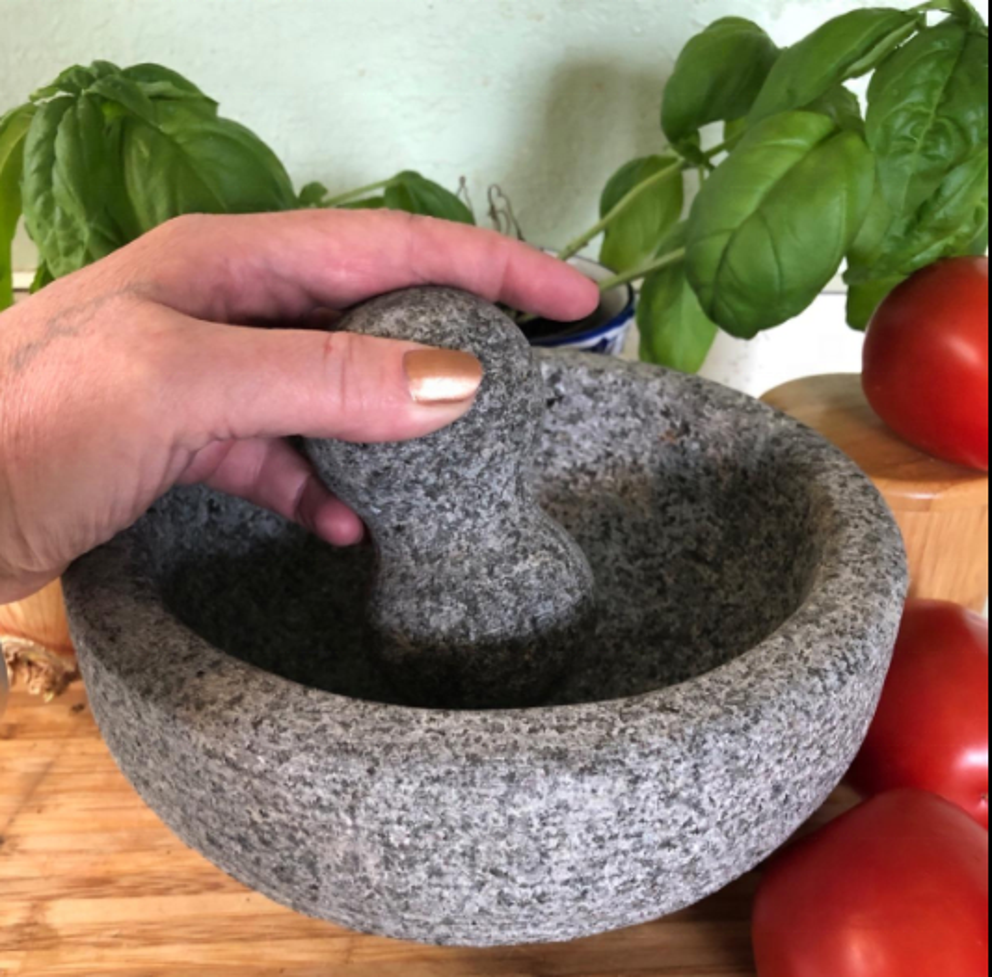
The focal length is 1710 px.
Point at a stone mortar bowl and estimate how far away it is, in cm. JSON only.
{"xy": [529, 786], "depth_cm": 30.7}
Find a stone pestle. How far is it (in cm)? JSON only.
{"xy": [466, 523], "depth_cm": 37.4}
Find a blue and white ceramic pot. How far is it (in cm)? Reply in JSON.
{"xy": [594, 326], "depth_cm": 51.2}
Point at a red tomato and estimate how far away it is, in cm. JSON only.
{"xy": [933, 711], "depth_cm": 42.0}
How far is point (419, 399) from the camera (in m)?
0.335
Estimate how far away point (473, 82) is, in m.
0.536
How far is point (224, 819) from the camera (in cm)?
32.5
